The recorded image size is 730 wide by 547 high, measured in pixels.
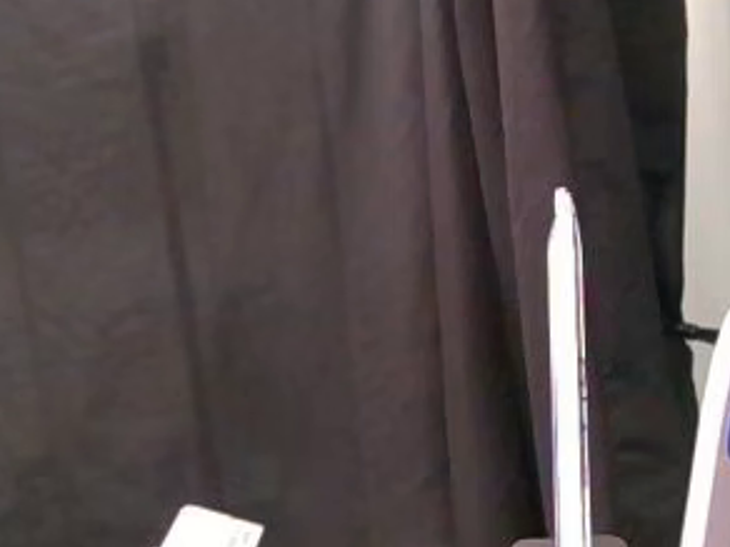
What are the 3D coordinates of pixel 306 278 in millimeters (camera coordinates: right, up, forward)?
(-65, -5, 1173)

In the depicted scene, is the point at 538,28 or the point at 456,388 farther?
the point at 456,388

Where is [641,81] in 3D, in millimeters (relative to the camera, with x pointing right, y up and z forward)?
(323, 226, 1114)

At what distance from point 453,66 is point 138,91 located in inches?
15.26

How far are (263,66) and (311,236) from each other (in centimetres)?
20.6

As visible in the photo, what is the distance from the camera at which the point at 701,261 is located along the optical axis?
4.359ft

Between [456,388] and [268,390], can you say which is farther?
[268,390]

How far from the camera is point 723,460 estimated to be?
0.467 meters

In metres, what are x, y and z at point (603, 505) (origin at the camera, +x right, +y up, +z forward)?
(0.207, -0.202, 0.845)

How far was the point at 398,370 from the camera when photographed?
1128 millimetres

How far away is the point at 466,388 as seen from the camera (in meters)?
0.992

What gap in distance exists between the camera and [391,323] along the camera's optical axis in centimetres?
113.2

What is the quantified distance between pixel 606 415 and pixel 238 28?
627mm

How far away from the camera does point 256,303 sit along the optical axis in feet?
3.869

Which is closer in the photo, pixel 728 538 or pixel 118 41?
pixel 728 538

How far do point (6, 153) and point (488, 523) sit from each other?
2.263ft

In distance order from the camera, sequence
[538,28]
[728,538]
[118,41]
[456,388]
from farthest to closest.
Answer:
[118,41] > [456,388] > [538,28] > [728,538]

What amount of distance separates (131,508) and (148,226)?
0.326 meters

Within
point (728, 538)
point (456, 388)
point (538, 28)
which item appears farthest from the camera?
point (456, 388)

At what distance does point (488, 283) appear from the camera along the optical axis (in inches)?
38.91

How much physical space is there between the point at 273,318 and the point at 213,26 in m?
0.348

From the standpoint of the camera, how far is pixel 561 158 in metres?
0.860

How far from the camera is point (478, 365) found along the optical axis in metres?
0.989
